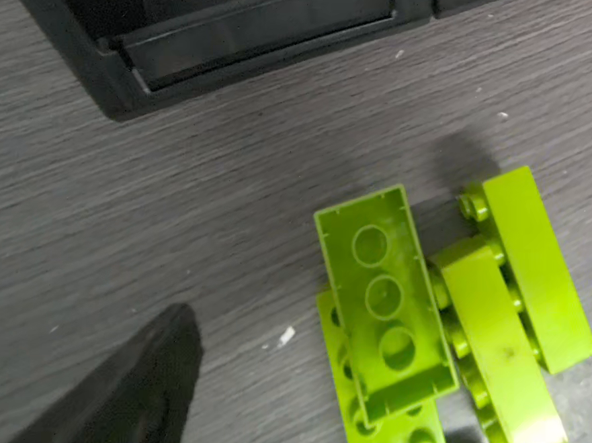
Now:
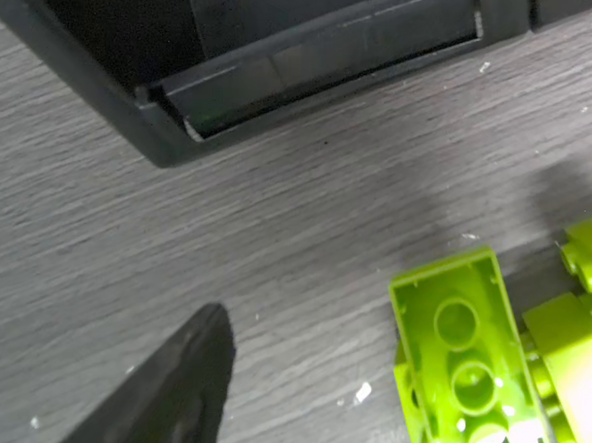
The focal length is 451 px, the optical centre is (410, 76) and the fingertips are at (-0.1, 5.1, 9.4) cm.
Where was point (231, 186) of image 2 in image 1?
[169, 152]
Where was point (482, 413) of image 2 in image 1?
[391, 318]
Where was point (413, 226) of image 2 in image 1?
[336, 186]
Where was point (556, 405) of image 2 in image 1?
[452, 312]
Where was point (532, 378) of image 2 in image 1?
[433, 290]
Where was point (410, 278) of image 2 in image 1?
[332, 207]
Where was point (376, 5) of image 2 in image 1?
out of view
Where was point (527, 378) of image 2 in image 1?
[428, 289]
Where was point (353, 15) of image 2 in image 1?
out of view
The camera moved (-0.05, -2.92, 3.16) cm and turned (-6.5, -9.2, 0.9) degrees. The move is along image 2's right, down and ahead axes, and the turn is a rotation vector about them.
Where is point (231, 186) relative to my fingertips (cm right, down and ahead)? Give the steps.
Same point in image 1: (169, 152)
Lens distortion: small
Without the rotation = (169, 152) rotated by (6.5, 9.2, -0.9) degrees = (258, 100)
Parallax in y = 100 - 186 = -86 px
Pixels from centre = 100 - 76 = 24 px
Depth = (focal length × move down - pixels from centre × move ahead) / parallax = (451 × (-2.92) - 24 × 3.16) / (-86) = (-1316.92 - 75.84) / (-86) = -1392.76 / (-86) = 16.2 cm
Right of the camera ≈ -6.5 cm
Down from the camera ≈ 3.7 cm
Offset = (right, down, depth) - fingertips = (-6.5, 3.7, 16.2) - (-0.1, 5.1, 9.4) = (-6.4, -1.4, 6.8) cm
Is that point where the fingertips would close? no
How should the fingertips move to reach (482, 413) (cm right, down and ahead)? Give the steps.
Same point in image 1: (391, 318)
Lens distortion: small
Without the rotation = (391, 318) rotated by (6.5, 9.2, -0.9) degrees = (466, 257)
Parallax in y = 257 - 413 = -156 px
Pixels from centre = 257 - 76 = 181 px
Depth = (focal length × move down - pixels from centre × move ahead) / parallax = (451 × (-2.92) - 181 × 3.16) / (-156) = (-1316.92 - 571.96) / (-156) = -1888.88 / (-156) = 12.1 cm
Right of the camera ≈ 1.9 cm
Down from the camera ≈ 8.5 cm
Offset = (right, down, depth) - fingertips = (1.9, 8.5, 12.1) - (-0.1, 5.1, 9.4) = (2.0, 3.4, 2.7) cm
Is that point where the fingertips would close? no
